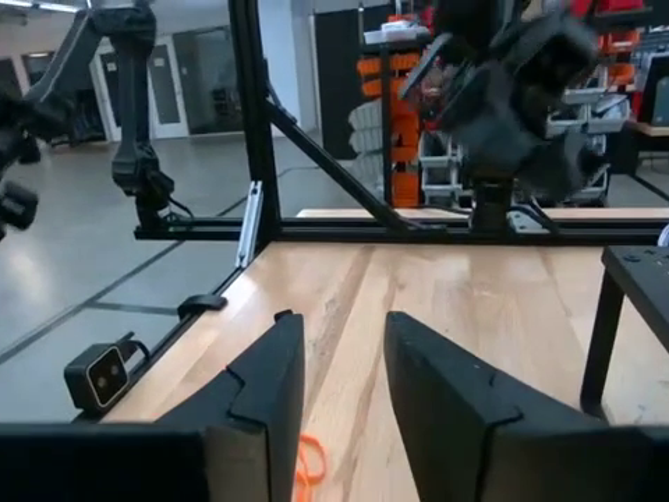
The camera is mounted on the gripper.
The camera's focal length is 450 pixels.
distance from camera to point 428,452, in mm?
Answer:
80 millimetres.
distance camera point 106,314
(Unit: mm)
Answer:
2306 millimetres.
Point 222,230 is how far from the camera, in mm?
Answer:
804 millimetres.
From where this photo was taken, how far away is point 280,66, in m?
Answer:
4.877 metres.
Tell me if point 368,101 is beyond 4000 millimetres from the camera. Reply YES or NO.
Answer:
NO.
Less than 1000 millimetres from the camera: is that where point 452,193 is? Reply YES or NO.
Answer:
NO.
